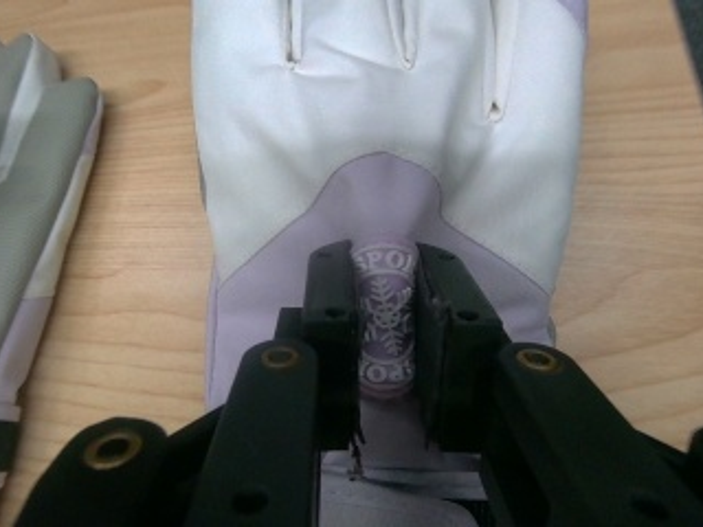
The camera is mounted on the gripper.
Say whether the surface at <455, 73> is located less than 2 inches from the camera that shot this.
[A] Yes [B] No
B

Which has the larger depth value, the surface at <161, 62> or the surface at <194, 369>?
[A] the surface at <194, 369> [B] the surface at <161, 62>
B

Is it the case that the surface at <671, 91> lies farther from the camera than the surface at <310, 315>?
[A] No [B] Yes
B

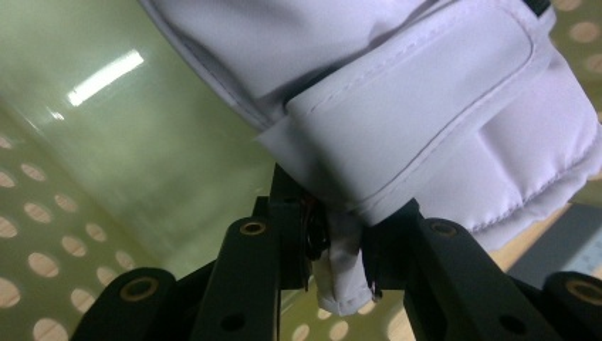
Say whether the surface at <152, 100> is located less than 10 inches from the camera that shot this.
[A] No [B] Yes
B

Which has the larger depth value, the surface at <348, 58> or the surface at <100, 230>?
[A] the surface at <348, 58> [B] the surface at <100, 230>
B

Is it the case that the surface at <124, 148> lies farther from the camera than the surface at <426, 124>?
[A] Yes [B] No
A

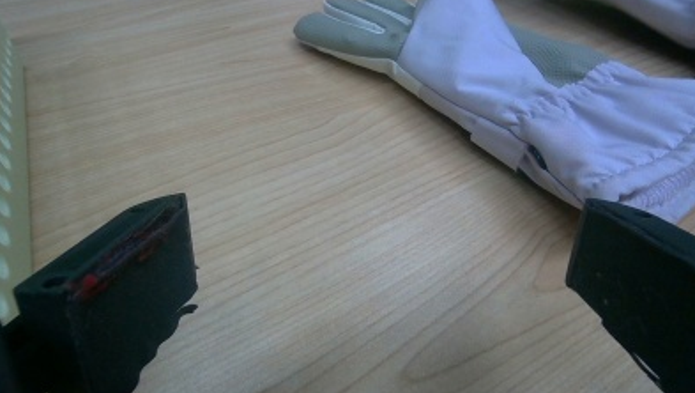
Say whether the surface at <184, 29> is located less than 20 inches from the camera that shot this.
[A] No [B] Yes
B

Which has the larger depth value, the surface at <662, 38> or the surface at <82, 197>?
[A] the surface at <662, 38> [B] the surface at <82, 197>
A

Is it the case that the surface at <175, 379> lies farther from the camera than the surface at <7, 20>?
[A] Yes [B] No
B

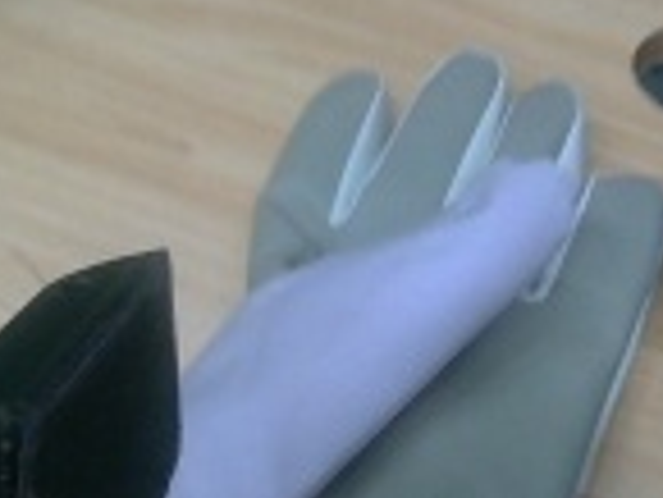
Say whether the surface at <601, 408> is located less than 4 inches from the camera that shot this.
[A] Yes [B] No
B

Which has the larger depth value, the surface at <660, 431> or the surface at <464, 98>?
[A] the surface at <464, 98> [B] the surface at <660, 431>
A

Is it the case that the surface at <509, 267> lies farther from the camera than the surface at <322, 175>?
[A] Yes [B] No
B

